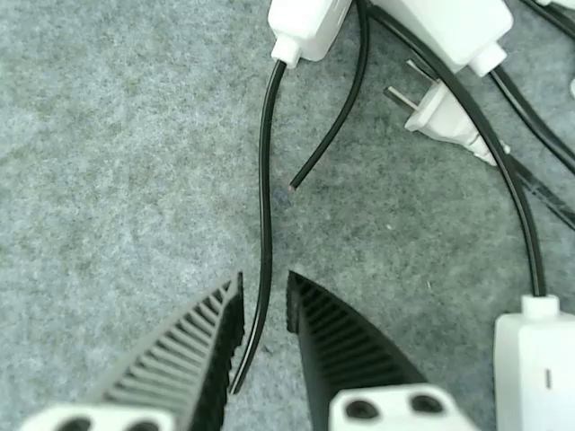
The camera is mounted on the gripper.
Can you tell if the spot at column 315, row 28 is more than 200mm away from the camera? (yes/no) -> no
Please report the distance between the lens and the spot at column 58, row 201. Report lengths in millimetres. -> 154mm
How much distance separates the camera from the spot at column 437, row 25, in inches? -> 5.3in
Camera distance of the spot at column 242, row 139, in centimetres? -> 15.3cm
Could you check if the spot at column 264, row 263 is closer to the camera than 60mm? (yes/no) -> no
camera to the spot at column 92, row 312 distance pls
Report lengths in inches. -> 6.0in
